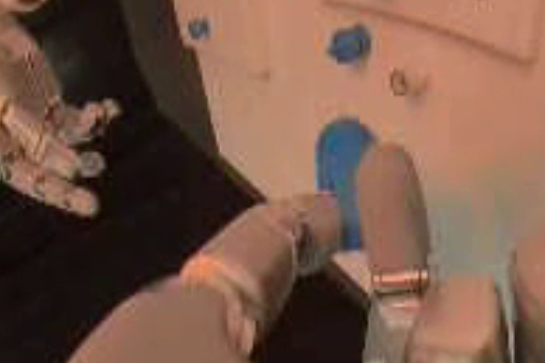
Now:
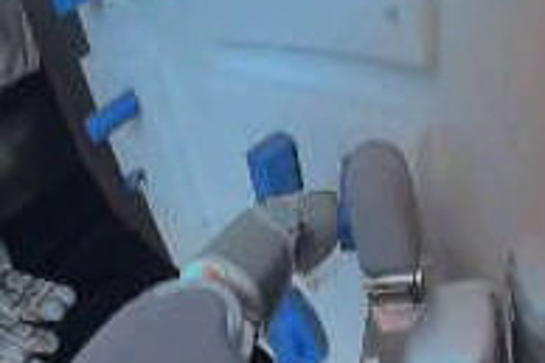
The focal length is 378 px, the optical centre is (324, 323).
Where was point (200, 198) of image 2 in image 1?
[269, 37]
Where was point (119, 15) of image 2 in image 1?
out of view
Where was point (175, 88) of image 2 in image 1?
out of view
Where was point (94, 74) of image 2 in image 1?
out of view
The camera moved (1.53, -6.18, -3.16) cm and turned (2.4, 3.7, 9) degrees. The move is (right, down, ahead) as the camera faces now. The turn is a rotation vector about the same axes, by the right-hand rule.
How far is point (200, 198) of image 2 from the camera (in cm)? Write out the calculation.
Match in image 1: (269, 37)
Lens distortion: too large to triangulate
Estimated depth ≈ 25.5 cm
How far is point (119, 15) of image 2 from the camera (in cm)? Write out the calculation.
Match in image 1: out of view, so can't triangulate
Estimated depth ≈ 19.9 cm
